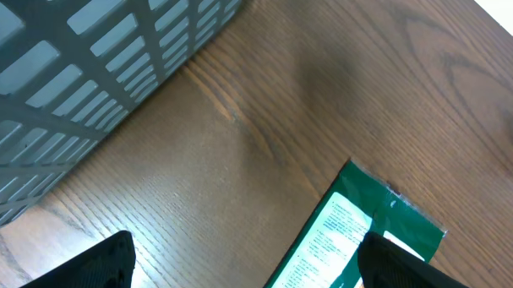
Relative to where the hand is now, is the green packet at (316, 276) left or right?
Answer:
right
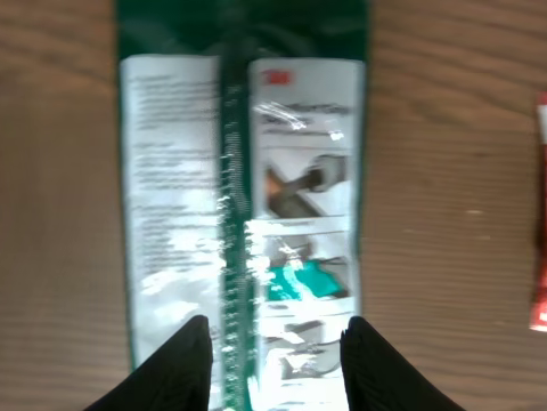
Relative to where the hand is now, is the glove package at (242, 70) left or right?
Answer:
left
